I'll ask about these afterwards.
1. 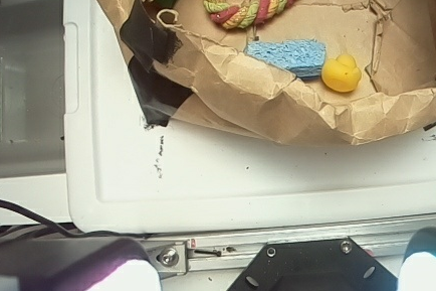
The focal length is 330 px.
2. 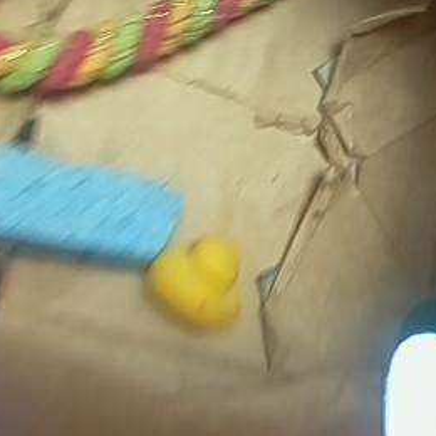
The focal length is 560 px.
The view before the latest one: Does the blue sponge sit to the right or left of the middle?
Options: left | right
right
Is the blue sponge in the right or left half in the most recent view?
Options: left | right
left
